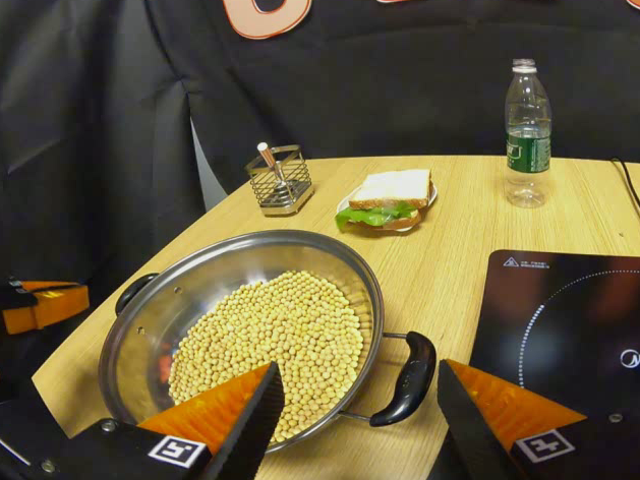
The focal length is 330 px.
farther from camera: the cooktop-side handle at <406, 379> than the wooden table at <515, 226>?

No

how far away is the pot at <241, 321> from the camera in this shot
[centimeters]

31.8

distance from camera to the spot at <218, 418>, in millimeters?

95

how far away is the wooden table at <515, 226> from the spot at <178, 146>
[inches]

34.0

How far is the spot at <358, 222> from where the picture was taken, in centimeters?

44.8

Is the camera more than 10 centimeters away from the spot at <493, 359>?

Yes

